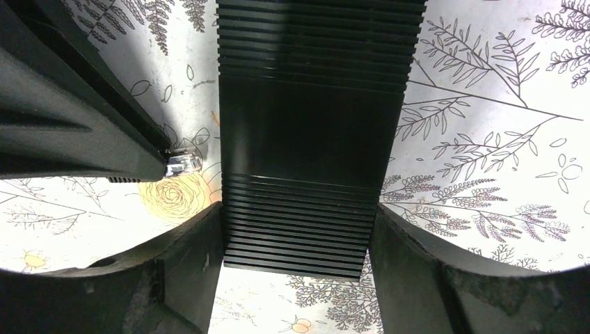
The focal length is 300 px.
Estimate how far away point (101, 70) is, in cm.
11.5
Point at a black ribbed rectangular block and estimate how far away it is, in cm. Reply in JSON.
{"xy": [316, 55], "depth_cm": 9.9}
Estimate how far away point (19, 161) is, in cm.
11.3
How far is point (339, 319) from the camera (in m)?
0.195
